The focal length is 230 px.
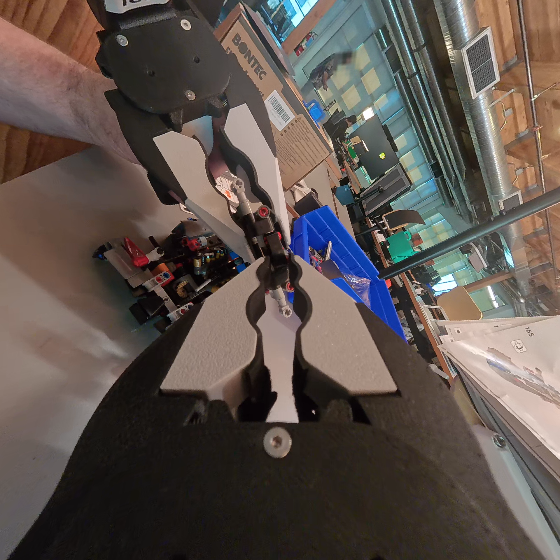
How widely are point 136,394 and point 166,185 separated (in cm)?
13.0

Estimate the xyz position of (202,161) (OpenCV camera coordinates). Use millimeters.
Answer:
(-51, -78, 155)

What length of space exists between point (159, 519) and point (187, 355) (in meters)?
0.04

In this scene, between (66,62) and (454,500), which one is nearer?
(454,500)

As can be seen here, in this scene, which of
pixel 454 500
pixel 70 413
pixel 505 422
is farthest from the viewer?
pixel 505 422

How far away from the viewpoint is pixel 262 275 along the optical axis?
0.12 meters

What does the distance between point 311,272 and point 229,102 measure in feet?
0.45

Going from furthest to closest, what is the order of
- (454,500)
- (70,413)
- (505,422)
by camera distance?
1. (505,422)
2. (70,413)
3. (454,500)

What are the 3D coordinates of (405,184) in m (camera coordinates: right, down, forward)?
(0.762, -0.582, 1.426)

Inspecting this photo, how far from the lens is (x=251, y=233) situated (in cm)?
15.3

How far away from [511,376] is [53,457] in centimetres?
43.9

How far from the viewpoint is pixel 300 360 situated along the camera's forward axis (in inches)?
2.83

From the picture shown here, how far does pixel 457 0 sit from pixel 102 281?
16.243 feet

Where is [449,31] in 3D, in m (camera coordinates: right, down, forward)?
(2.274, -3.336, 3.156)

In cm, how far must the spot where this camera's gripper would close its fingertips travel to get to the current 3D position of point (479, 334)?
34.0

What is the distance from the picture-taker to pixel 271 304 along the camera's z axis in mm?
352

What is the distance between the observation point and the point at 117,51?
0.443 feet

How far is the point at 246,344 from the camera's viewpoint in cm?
7.6

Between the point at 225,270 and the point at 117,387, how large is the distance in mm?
187

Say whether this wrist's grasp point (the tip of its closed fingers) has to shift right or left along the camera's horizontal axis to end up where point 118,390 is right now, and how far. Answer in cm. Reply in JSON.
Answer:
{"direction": "left", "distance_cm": 4.4}

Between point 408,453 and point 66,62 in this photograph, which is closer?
point 408,453

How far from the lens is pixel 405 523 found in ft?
0.13

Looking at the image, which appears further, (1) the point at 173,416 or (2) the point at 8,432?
(2) the point at 8,432

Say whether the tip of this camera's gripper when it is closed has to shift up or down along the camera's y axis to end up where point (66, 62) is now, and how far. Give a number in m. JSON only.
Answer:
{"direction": "up", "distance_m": 0.153}

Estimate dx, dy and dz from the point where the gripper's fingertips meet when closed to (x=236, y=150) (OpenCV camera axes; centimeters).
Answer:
(-3.0, -7.5, 1.1)

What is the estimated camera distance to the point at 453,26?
308.6cm

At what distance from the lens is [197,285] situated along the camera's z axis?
0.756ft
